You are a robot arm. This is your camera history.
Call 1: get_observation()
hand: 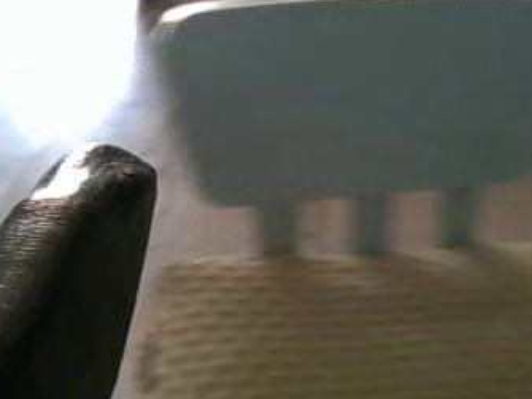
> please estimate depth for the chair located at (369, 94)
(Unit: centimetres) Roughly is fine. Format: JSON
{"value_cm": 57}
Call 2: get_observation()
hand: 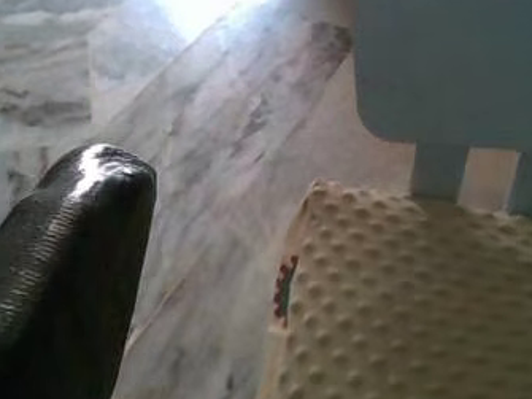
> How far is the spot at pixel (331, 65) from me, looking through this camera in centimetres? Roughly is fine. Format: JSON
{"value_cm": 133}
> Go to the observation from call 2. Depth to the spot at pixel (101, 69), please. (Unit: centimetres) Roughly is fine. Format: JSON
{"value_cm": 135}
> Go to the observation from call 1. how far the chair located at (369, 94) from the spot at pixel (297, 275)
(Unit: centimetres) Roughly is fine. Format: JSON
{"value_cm": 19}
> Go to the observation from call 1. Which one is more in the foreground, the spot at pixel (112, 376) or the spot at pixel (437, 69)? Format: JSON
{"value": "spot at pixel (112, 376)"}
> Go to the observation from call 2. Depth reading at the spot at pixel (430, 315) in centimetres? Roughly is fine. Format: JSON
{"value_cm": 50}
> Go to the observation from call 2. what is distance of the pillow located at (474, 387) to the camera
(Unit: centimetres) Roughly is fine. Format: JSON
{"value_cm": 47}
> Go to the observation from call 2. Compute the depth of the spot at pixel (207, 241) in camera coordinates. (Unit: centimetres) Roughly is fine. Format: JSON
{"value_cm": 107}
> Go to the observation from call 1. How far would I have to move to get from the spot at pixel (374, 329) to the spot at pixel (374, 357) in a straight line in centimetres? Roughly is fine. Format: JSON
{"value_cm": 3}
